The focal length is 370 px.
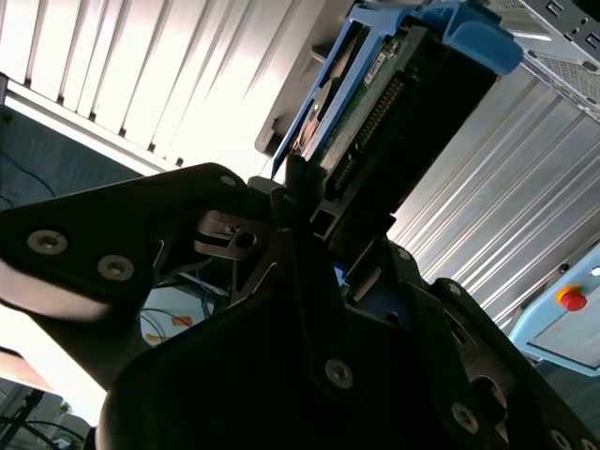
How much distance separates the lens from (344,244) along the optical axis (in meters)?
0.13

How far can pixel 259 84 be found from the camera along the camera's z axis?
43.8 centimetres

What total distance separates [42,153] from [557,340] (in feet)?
5.29

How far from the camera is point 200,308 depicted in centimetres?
152.7

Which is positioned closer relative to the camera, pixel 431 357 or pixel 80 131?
pixel 431 357

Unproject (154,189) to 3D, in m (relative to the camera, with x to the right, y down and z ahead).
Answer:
(-0.038, -0.009, 0.096)

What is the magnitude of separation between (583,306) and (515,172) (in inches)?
8.54

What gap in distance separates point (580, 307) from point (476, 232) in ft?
0.58

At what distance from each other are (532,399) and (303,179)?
0.332 feet

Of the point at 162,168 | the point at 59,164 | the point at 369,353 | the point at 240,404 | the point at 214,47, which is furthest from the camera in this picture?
the point at 59,164

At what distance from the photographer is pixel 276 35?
40.9cm

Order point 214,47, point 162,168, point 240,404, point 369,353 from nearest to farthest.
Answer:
point 240,404
point 369,353
point 214,47
point 162,168

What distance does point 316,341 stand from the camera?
71 millimetres

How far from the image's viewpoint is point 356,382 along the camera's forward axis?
0.221 ft

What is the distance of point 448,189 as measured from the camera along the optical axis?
0.50 meters

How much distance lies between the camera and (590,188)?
1.603 ft

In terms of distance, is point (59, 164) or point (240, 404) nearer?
point (240, 404)

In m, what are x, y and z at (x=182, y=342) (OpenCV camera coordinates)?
(-0.021, 0.022, 0.066)

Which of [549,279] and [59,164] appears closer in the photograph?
[549,279]

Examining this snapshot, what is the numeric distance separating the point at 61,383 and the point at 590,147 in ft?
1.90

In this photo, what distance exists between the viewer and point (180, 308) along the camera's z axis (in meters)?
1.52

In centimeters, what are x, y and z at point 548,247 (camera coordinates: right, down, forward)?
(36.5, 3.7, 53.7)

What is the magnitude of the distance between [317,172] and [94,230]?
3.39 inches
